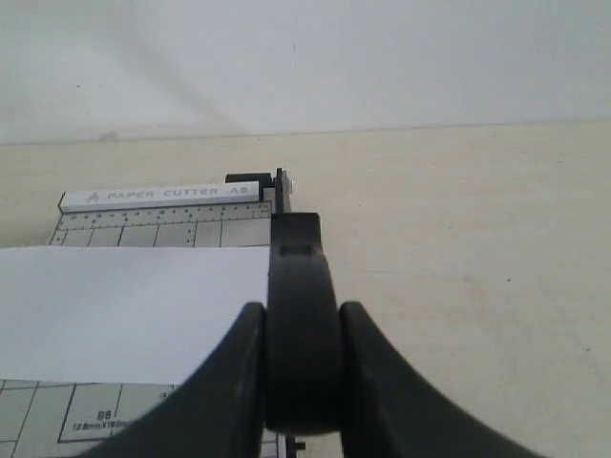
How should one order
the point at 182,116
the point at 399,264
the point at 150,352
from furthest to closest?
the point at 182,116, the point at 399,264, the point at 150,352

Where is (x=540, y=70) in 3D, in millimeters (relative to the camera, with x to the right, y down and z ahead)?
(247, -145, 495)

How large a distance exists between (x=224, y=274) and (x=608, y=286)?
0.964 ft

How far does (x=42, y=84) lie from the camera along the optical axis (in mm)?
483

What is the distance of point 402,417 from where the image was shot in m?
0.068

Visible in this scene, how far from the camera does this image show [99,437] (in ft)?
0.839

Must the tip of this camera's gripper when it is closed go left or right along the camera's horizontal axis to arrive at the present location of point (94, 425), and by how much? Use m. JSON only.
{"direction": "left", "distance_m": 0.114}

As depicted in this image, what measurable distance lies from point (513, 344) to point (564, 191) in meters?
0.192

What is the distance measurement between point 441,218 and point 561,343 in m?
0.141

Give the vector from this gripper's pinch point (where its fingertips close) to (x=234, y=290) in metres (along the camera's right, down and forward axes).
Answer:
(-0.048, 0.025, 0.208)

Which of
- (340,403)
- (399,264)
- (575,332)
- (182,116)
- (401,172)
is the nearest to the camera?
(340,403)

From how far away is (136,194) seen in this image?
0.395 meters

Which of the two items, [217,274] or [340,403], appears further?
[217,274]

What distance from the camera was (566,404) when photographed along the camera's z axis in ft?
0.985

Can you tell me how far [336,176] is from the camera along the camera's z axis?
47.9 centimetres

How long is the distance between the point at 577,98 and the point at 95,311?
520 millimetres

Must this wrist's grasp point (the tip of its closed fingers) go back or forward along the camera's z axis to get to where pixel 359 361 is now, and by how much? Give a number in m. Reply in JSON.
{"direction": "back", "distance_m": 0.036}

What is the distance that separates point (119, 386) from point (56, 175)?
0.298 metres

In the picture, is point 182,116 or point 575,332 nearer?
point 575,332

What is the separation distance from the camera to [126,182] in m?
0.480

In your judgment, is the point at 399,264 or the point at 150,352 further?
the point at 399,264

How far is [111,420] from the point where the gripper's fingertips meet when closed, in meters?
0.197

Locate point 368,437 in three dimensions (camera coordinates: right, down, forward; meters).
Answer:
(0.009, 0.030, 0.063)

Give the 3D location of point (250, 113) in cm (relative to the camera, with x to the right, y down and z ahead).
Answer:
(-5.8, -10.6, 51.7)

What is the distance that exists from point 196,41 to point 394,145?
0.232 m

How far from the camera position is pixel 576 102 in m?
0.525

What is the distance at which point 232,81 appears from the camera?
0.490 meters
